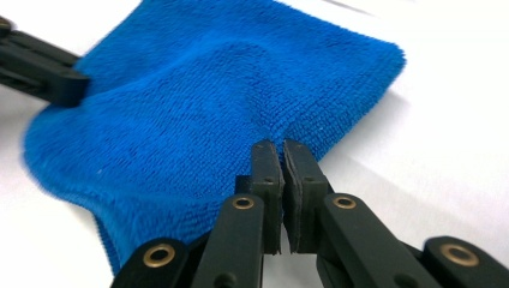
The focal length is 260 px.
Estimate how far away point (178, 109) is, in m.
0.126
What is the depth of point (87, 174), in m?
0.114
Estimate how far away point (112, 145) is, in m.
0.122
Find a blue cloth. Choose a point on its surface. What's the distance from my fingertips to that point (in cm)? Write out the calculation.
Where the fingertips would meet: pixel (274, 163), depth ≈ 11.2 cm
Blue cloth: pixel (223, 75), depth ≈ 13.2 cm
Ahead = object depth − fingertip depth = 13.2 − 11.2 = 2.0 cm
Right of the fingertips ≈ -2.4 cm
Down from the fingertips ≈ -4.3 cm
Total distance = √(ahead² + right² + down²) = √(2.0² + (-2.4)² + (-4.3)²) = 5.3 cm
